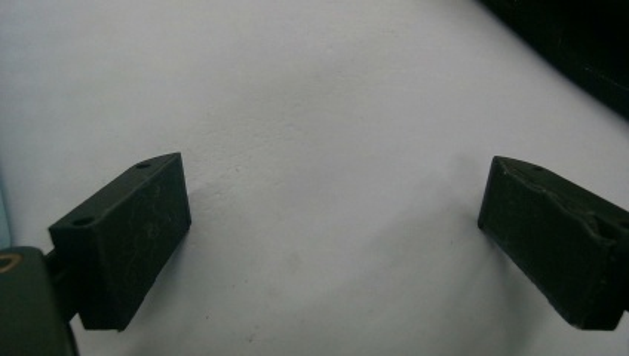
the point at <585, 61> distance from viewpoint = 12.2 cm
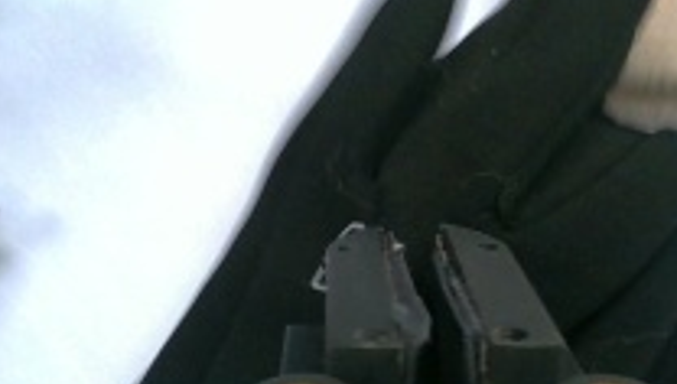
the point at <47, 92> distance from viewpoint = 22.3 cm
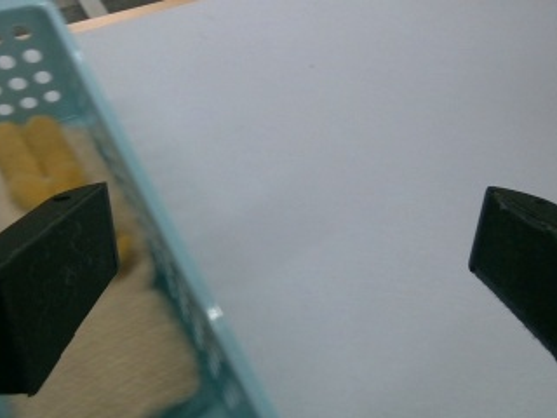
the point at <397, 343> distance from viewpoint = 22.2 cm
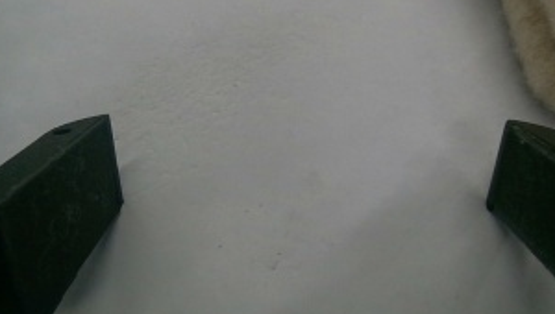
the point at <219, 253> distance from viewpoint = 9.3 cm
